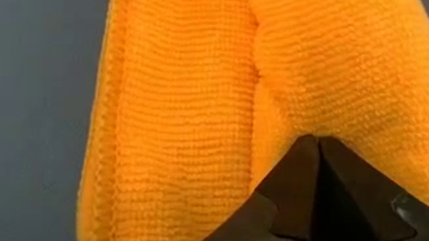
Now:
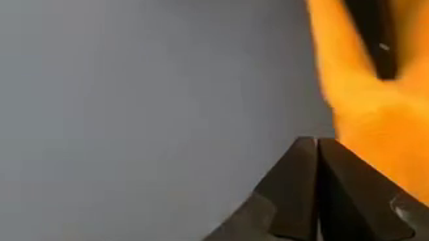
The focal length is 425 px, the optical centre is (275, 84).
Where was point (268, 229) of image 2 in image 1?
on the gripper
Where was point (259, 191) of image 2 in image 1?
on the gripper
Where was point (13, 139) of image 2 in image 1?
out of view
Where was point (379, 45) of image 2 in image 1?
moved
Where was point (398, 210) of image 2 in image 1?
on the gripper
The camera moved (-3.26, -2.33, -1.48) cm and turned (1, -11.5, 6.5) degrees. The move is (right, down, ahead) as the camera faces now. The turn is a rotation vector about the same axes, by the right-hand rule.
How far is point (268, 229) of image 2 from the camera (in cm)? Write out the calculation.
In image 1: it moves with the camera, so can't triangulate
Depth ≈ 6.2 cm
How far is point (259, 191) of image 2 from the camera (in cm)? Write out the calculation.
In image 1: it moves with the camera, so can't triangulate
Depth ≈ 7.5 cm
